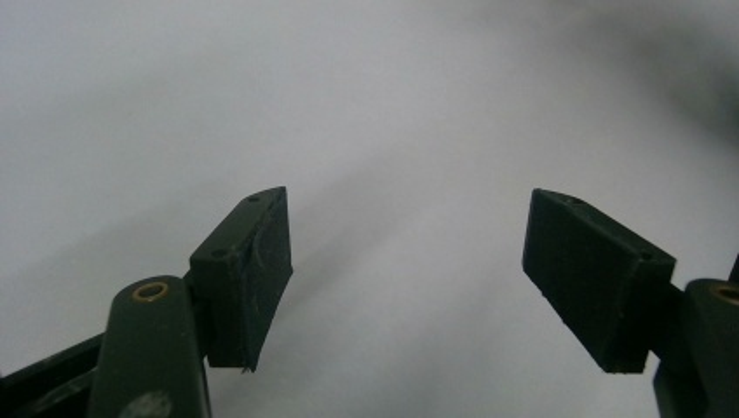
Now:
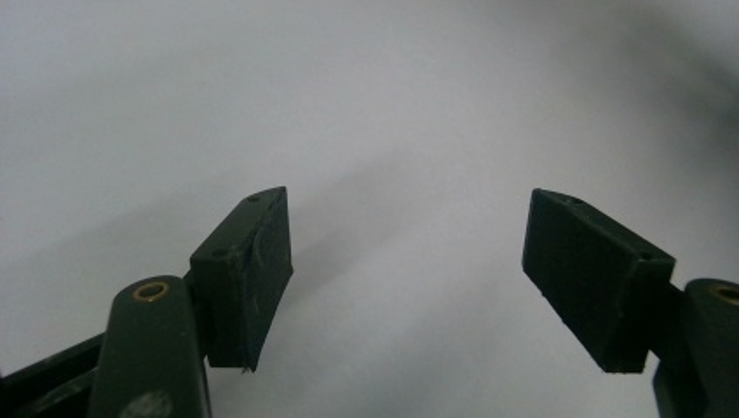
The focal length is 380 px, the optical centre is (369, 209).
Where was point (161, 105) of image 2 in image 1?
[84, 138]
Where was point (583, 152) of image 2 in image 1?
[539, 153]
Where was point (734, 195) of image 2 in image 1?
[698, 186]
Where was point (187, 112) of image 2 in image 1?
[113, 144]
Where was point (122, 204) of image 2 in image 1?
[42, 246]
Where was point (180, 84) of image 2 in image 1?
[105, 115]
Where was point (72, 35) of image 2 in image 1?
out of view
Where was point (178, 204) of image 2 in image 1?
[104, 242]
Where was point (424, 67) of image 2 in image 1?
[369, 77]
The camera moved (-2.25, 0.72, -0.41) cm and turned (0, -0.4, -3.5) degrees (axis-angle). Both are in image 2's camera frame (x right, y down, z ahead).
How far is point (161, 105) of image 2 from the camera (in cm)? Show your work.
Match in image 1: (84, 138)
Lens distortion: small
Without the rotation = (84, 138) rotated by (0, 0.4, 3.5) degrees = (93, 121)
Shift in x = 93 - 161 = -68 px
Pixels from centre = 93 - 369 = -276 px
Depth = (focal length * move right - pixels from centre * move ahead) / shift = (380 * (-2.25) - (-276) * (-0.41)) / (-68) = (-855 - 113.16) / (-68) = -968.16 / (-68) = 14.2 cm
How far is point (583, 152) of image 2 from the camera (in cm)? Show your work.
Match in image 1: (539, 153)
Lens distortion: small
Without the rotation = (539, 153) rotated by (0, 0.4, 3.5) degrees = (545, 163)
Shift in x = 545 - 583 = -38 px
Pixels from centre = 545 - 369 = 176 px
Depth = (focal length * move right - pixels from centre * move ahead) / shift = (380 * (-2.25) - 176 * (-0.41)) / (-38) = (-855 - (-72.16)) / (-38) = -782.84 / (-38) = 20.6 cm
